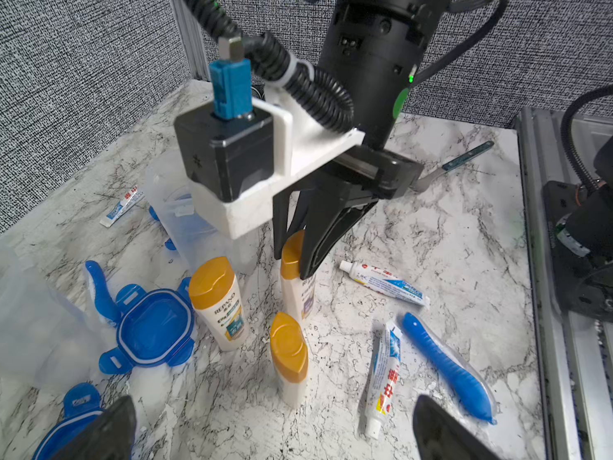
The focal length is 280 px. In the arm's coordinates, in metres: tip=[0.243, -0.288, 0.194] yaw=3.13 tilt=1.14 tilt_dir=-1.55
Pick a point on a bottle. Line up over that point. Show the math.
Bottle: at (216, 299)
Where the gripper would land: (281, 454)
Gap right in the image ≈ -0.045 m
Gap up in the image ≈ 0.085 m
Image right, in the arm's axes = (cos(yaw), sin(yaw)) = (cos(3.13), sin(3.13)) = (-1.000, 0.012)
Image up, in the arm's axes = (-sin(yaw), cos(yaw)) = (-0.012, -1.000)
Move = gap right × image right + gap up × image up = -0.045 × (-1.000, 0.012) + 0.085 × (-0.012, -1.000) = (0.044, -0.086) m
Target = tip + move = (0.243, -0.288) + (0.044, -0.086) = (0.287, -0.374) m
Distance to move = √(0.044² + (-0.086)²) = 0.097 m
Lined up before moving (within 0.02 m)? 0.097 ≥ 0.02, so no
